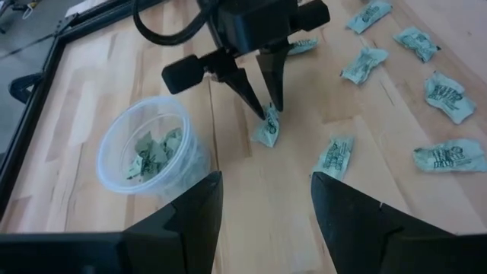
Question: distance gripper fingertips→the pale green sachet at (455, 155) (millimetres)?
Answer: My estimate: 211mm.

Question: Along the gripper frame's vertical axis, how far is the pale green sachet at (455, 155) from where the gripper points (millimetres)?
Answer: Go 34mm down.

